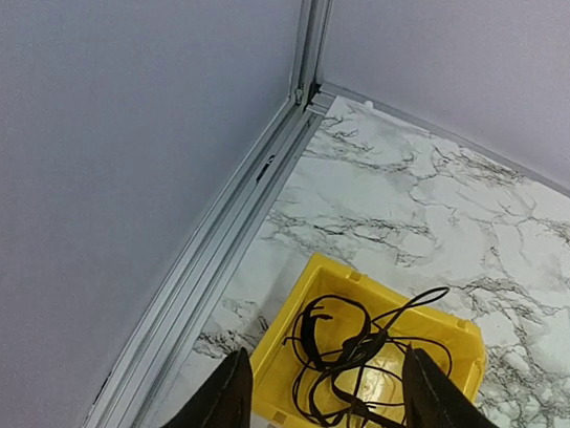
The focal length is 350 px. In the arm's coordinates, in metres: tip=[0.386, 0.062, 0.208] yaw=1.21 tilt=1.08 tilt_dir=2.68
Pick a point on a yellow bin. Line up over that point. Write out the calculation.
Yellow bin: at (342, 278)
Going straight down, the gripper lands at: (286, 394)
Gap right in the picture: about 0.034 m
Gap up in the picture: about 0.078 m
Picture right, in the arm's axes = (cos(yaw), sin(yaw)) = (cos(1.21), sin(1.21)) = (0.353, 0.936)
Picture up, in the arm's axes = (-sin(yaw), cos(yaw)) = (-0.936, 0.353)
Move = gap right * picture right + gap up * picture up = 0.034 * (0.353, 0.936) + 0.078 * (-0.936, 0.353) = (-0.061, 0.059) m
New position = tip + move = (0.386, 0.062) + (-0.061, 0.059) = (0.325, 0.121) m
Length of the move = sqrt((-0.061)^2 + 0.059^2) = 0.085 m
Lined up before moving (within 0.02 m)? 0.085 >= 0.02, so no
